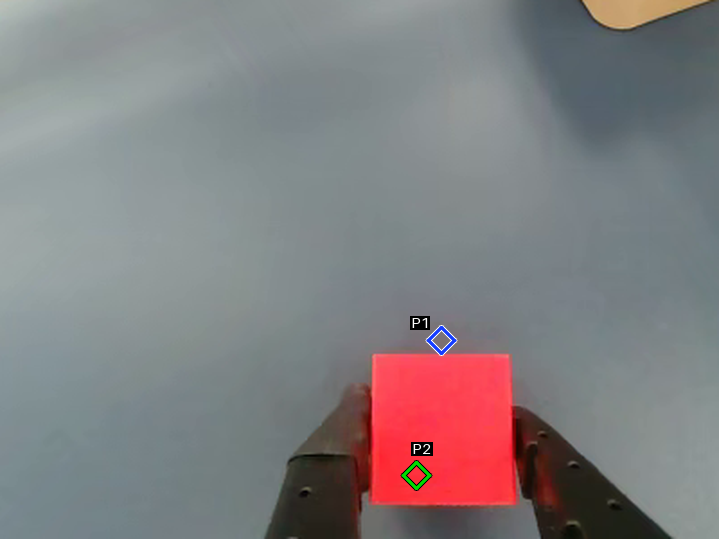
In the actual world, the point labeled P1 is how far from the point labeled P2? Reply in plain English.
~5.1cm

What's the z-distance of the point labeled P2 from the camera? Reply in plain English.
Its depth is about 13.4cm.

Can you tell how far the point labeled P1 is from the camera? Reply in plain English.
I'd say 17.7cm.

